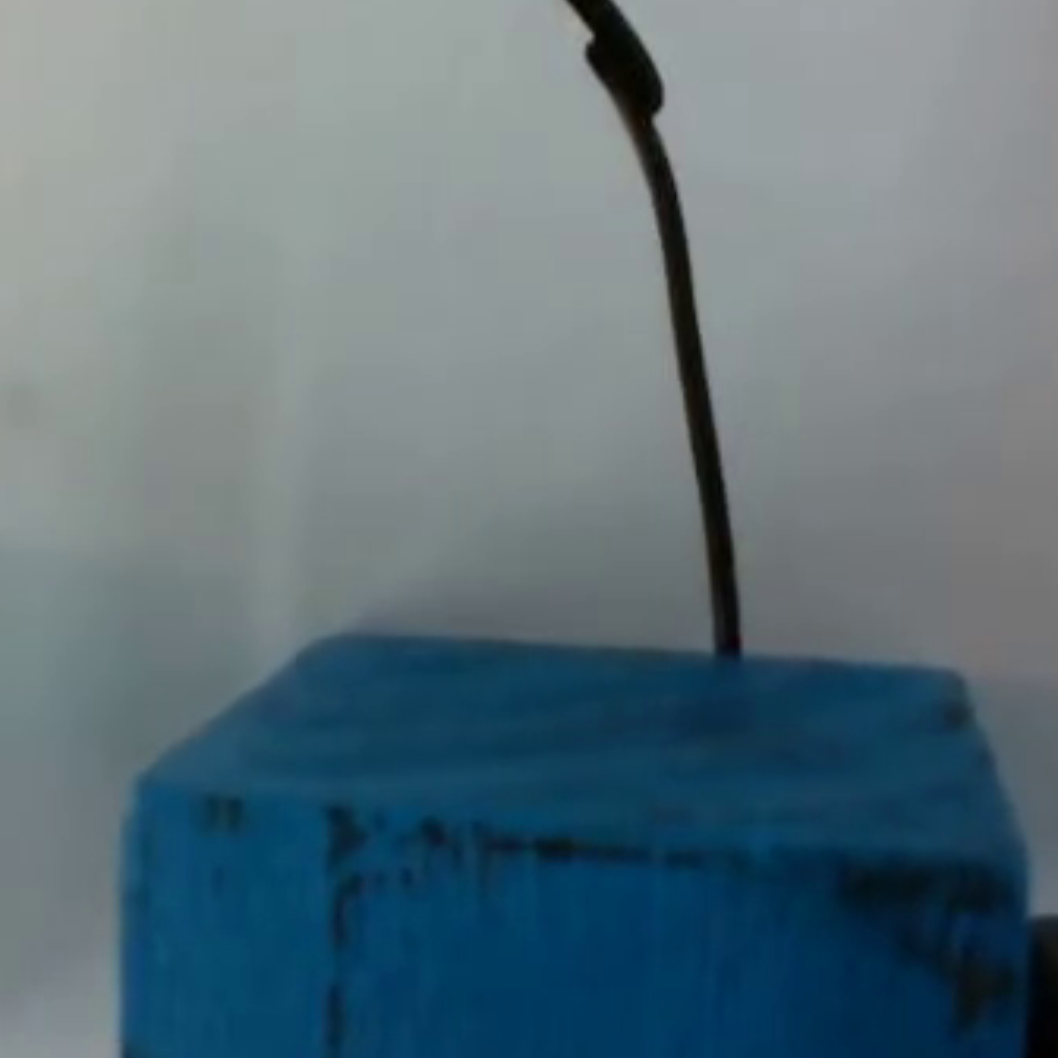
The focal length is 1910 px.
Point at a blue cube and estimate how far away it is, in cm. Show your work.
Location: (555, 943)
Edge pixels: (127, 938), (1028, 938)
Size in pixels = 1028 − 127 = 901 px
True size ≈ 4.8 cm
Depth = focal length × true size ÷ size in pixels = 1910 × 4.8 ÷ 901 = 10.2 cm
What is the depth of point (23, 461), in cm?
15.9
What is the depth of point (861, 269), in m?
0.142
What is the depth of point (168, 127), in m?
0.153
